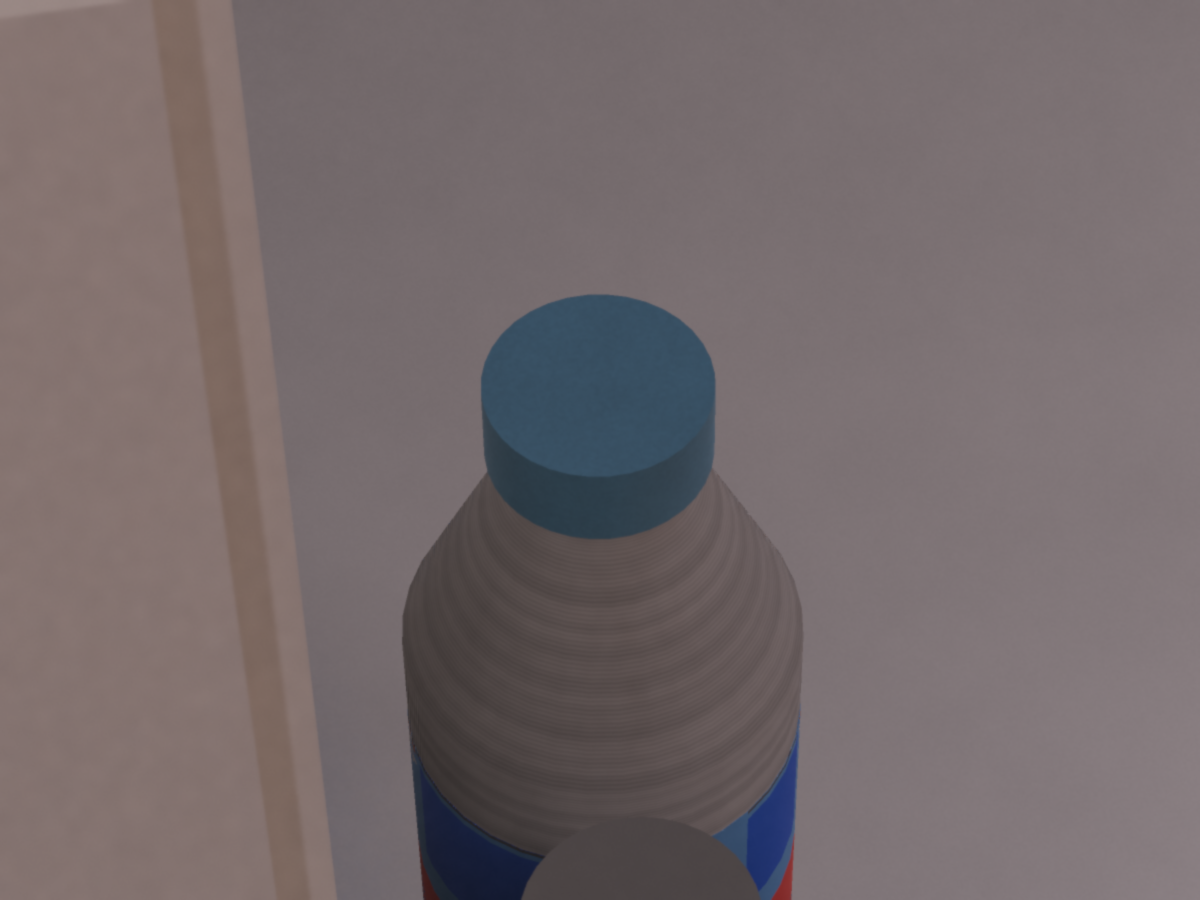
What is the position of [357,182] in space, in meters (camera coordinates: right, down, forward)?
(-0.046, -0.051, 0.769)

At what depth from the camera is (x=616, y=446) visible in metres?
0.508

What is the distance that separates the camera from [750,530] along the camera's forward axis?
54.4cm

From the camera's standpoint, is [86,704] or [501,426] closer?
[86,704]

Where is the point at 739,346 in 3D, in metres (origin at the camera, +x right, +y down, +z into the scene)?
(0.026, -0.019, 0.743)

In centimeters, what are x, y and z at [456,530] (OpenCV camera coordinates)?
(-1.9, 1.1, 54.2)

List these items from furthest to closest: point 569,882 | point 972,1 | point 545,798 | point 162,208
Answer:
point 972,1 → point 545,798 → point 569,882 → point 162,208

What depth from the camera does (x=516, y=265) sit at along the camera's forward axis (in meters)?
0.756

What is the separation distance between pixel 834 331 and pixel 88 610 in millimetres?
435

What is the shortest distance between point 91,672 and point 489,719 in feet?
0.705

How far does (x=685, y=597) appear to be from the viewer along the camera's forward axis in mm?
528

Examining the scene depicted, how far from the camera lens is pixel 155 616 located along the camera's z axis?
321 mm

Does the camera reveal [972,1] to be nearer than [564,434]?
No

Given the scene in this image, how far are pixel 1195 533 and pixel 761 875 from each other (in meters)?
0.169

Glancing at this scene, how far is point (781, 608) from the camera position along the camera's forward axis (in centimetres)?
54.8

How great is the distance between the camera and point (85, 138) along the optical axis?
27.8 centimetres

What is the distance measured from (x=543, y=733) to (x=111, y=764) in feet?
0.663

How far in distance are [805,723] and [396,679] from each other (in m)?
0.071

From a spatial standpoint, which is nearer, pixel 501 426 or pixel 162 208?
pixel 162 208

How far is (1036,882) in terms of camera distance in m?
0.670

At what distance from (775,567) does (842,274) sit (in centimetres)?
21.0

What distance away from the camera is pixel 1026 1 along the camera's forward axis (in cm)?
79.7

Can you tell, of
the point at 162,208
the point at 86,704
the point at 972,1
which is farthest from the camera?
the point at 972,1
